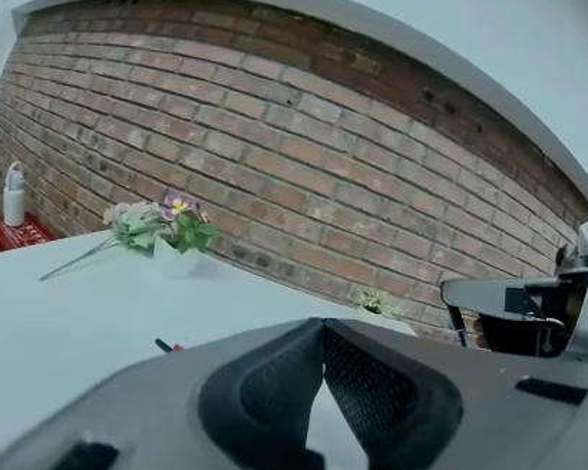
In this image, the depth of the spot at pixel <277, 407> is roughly 0.07 metres.
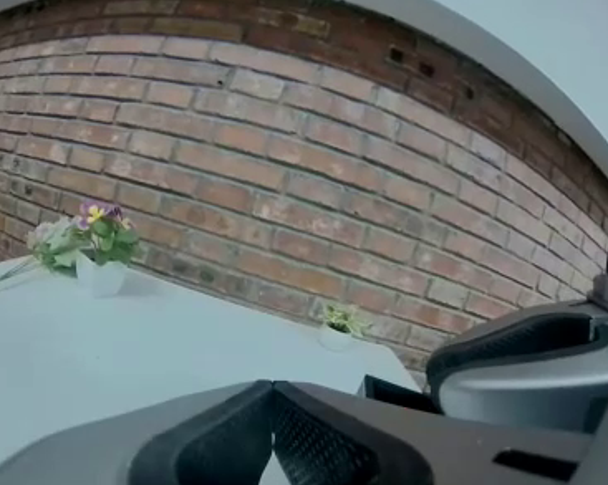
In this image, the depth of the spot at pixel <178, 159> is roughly 0.47 metres.
